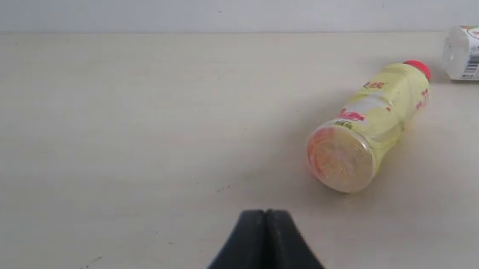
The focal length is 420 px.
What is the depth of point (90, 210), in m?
0.350
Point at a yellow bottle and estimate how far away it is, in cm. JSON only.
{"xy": [348, 146], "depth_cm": 32.5}
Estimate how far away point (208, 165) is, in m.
0.400
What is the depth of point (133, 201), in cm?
35.8
